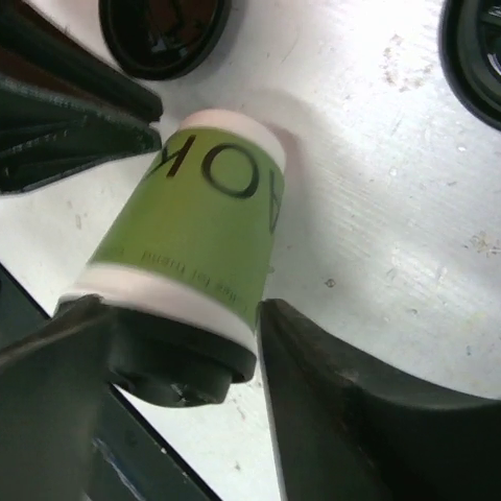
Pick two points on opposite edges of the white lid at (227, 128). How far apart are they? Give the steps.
Real size ≈ 4.8 cm
Opposite edges: (192, 114), (284, 152)
Size in pixels = √((284 - 192)² + (152 - 114)²) = 100 px
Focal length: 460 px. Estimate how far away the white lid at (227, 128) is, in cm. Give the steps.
Distance from the camera = focal length · real size / size in pixels = 460 · 4.8 / 100 = 22.1 cm
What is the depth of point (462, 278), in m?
0.206
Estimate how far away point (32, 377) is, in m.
0.082
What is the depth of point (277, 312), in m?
0.127
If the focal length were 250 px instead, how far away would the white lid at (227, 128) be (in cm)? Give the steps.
Distance from the camera = focal length · real size / size in pixels = 250 · 4.8 / 100 = 12.0 cm
